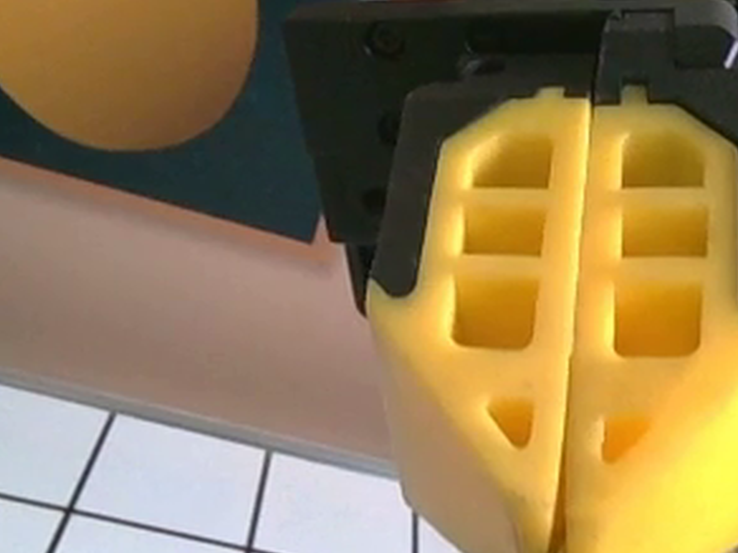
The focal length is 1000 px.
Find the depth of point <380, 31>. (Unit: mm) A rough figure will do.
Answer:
About 159 millimetres
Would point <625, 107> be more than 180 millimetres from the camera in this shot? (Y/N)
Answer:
N
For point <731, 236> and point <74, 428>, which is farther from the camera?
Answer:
Point <74, 428>
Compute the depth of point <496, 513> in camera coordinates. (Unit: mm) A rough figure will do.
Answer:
About 107 millimetres
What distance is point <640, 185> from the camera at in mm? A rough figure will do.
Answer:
About 133 millimetres
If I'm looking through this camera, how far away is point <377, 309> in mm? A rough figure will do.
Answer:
About 122 millimetres
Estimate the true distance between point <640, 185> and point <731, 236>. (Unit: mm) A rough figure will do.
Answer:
About 19 millimetres
